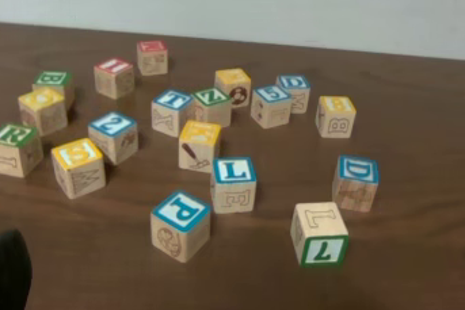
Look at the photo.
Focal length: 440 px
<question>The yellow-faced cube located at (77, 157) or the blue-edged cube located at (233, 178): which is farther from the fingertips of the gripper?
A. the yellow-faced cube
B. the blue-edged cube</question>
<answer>A.</answer>
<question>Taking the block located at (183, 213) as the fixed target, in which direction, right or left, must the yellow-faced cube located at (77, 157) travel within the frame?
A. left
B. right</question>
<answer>B.</answer>
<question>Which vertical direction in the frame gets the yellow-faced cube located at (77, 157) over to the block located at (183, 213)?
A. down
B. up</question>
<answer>A.</answer>
